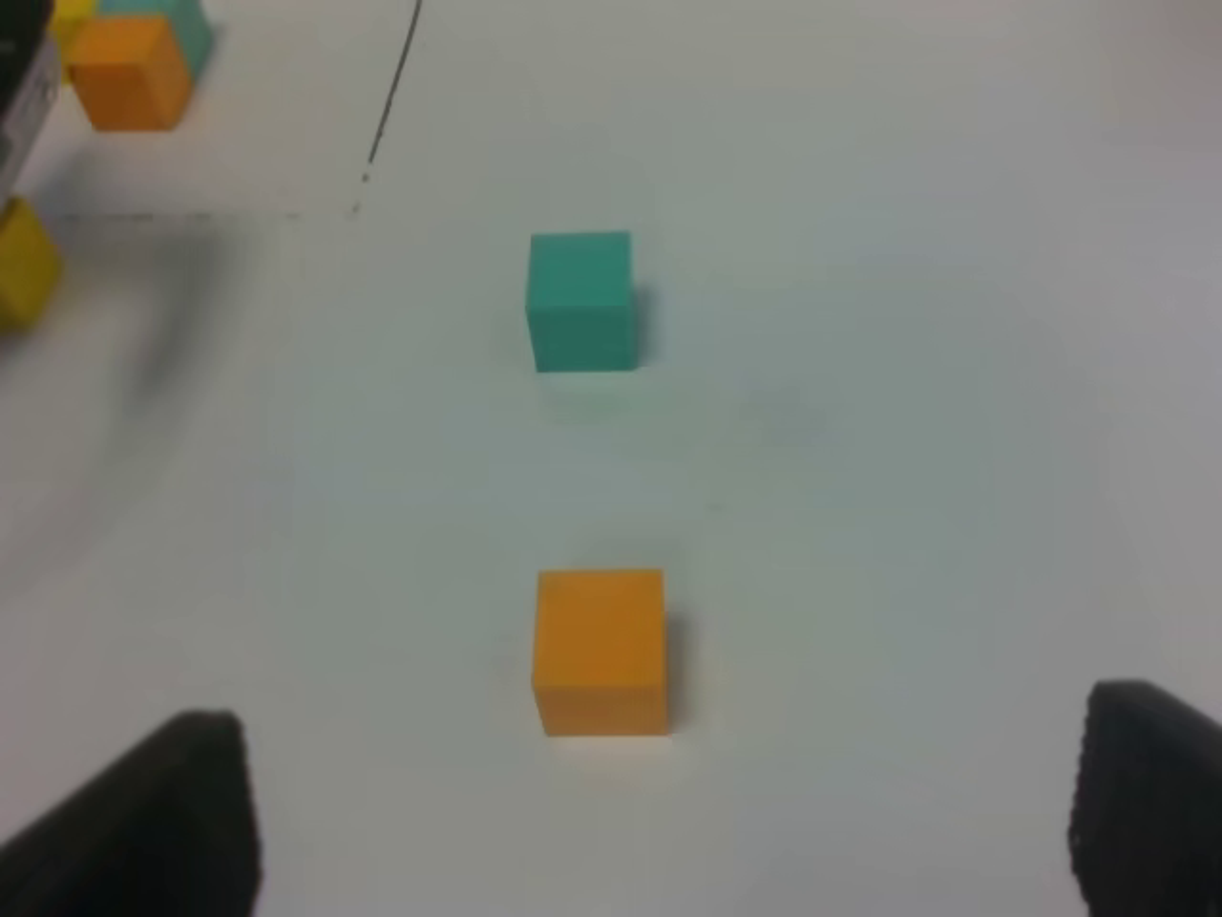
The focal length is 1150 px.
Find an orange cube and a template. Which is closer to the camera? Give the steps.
Orange cube: at (602, 652), depth ~ 34.8 cm
Template: at (132, 79), depth ~ 56.8 cm
Compare the depths: 34.8 < 56.8
Closer to the camera: orange cube
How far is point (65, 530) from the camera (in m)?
0.43
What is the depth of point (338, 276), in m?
0.52
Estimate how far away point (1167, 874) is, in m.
0.10
